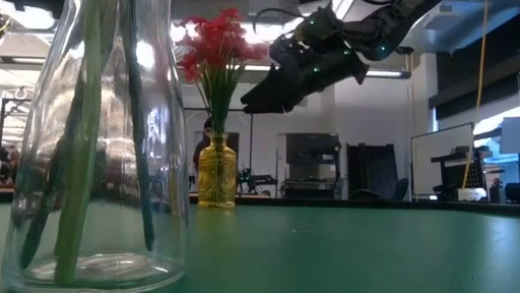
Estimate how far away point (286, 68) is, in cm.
49.4
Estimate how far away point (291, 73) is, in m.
0.493
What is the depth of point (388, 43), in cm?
53.6
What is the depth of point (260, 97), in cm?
54.1
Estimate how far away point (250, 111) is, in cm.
62.2
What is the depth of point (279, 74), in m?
0.519
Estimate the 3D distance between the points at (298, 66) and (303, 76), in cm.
1.7
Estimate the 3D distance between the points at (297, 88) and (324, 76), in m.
0.091
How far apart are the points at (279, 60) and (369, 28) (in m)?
0.154
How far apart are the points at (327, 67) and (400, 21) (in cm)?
12.5
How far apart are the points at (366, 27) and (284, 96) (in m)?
0.167
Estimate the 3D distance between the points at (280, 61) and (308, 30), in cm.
14.4
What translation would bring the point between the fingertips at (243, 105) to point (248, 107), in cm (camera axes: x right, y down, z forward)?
0.9, -0.1, 3.4
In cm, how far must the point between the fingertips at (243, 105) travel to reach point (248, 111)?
3.5
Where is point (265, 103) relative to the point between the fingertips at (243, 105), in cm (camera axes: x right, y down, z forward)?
4.2, -0.9, 3.7
